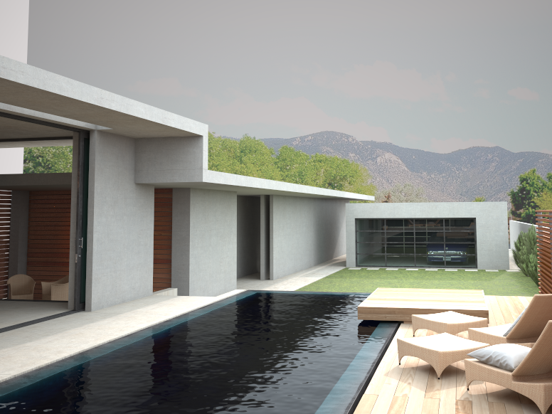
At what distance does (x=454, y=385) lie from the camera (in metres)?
6.40

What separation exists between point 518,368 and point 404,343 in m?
1.74

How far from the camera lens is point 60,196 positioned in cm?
1703

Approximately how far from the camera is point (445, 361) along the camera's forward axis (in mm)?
6672

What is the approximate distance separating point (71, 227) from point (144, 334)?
3.31 m

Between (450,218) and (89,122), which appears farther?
(450,218)

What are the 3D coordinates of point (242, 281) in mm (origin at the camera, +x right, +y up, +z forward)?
(-1126, -2537, 22045)

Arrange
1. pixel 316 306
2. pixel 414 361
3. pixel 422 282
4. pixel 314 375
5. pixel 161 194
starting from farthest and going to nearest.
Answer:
pixel 422 282
pixel 161 194
pixel 316 306
pixel 414 361
pixel 314 375

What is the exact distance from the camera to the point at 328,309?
11.5 metres

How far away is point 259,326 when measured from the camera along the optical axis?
32.5 ft

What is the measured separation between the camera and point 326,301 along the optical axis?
493 inches

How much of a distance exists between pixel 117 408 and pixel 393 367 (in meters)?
3.02

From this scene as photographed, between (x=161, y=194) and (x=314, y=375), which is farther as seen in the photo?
(x=161, y=194)

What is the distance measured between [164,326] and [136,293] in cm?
332

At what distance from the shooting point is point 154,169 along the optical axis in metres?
12.9

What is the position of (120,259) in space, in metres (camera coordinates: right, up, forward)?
(-3.01, -1.01, 12.53)

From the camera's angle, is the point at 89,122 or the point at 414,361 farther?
the point at 89,122

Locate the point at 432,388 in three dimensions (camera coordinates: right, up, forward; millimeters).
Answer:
(1559, -1788, 6348)

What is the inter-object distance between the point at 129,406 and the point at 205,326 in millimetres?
3985

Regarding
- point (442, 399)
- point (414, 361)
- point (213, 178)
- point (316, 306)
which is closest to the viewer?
point (442, 399)

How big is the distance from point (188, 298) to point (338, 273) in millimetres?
12432

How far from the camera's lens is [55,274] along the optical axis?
55.9ft

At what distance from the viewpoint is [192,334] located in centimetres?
934
